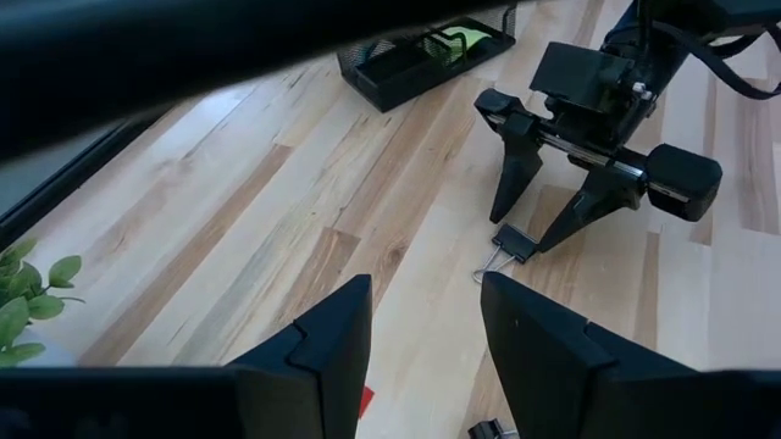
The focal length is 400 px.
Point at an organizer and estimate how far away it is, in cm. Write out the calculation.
Location: (397, 66)
Edges: (349, 83), (514, 40)
Size in pixels = sqrt((514 - 349)^2 + (83 - 40)^2) = 171 px
True size ≈ 22.5 cm
Depth = focal length * true size / size in pixels = 400 * 22.5 / 171 = 52.6 cm
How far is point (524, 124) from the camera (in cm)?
31.8
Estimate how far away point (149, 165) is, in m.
0.47
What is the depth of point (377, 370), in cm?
28.6
